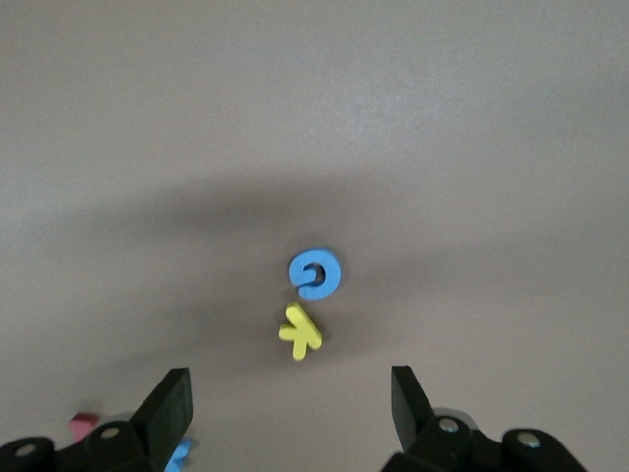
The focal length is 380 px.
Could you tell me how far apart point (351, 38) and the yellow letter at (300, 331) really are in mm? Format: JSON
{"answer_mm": 175}
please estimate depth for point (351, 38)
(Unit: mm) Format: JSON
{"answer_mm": 211}
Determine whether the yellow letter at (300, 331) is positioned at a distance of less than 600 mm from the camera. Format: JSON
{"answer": true}
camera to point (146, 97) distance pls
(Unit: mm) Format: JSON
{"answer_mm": 216}
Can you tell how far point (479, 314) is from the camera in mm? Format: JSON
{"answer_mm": 245}
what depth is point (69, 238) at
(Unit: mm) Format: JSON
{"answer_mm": 233}
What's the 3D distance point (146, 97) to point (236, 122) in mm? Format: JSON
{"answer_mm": 53}
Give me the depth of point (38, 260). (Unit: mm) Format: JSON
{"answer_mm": 235}
